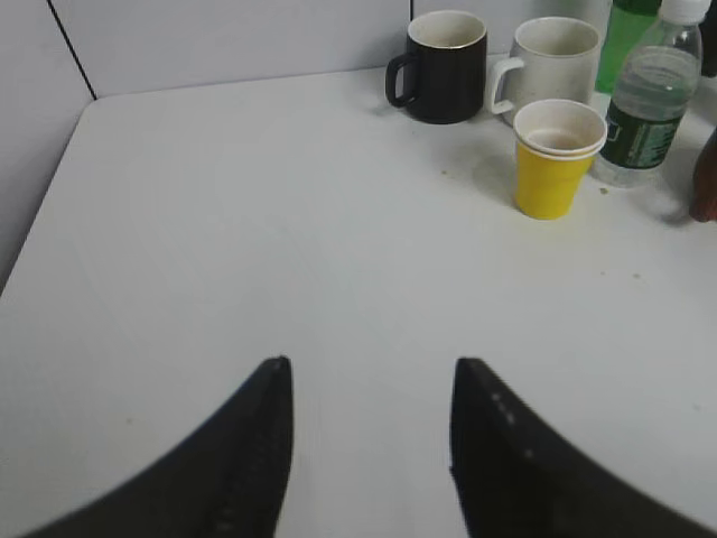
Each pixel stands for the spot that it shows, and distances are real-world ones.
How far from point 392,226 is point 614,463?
24.9cm

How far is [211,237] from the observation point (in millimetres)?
495

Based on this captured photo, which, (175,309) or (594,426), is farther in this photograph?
(175,309)

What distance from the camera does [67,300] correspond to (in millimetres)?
453

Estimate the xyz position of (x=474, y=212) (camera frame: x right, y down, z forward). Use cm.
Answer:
(10.5, -3.4, 50.0)

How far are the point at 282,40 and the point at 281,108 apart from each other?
0.083 metres

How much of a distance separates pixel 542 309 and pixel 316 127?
31.7cm

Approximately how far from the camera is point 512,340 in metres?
0.406

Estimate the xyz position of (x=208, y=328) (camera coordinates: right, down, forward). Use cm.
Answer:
(-11.5, 6.1, 42.5)

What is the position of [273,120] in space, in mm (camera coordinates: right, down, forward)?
(-95, -145, 618)

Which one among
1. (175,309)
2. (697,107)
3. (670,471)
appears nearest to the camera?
(670,471)

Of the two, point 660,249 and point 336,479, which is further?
point 660,249

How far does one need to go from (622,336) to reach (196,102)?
1.679ft

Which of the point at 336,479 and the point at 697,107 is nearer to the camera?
the point at 336,479

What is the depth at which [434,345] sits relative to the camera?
1.329ft

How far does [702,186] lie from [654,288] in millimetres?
102

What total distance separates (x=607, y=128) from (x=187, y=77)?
18.50 inches

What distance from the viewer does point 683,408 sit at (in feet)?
1.192

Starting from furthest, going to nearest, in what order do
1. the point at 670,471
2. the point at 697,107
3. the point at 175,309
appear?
the point at 697,107 > the point at 175,309 > the point at 670,471

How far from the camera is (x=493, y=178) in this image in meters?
0.532

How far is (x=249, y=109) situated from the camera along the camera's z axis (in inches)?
24.99

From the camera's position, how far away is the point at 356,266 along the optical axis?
46.2cm

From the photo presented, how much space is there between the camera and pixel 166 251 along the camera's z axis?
1.591ft
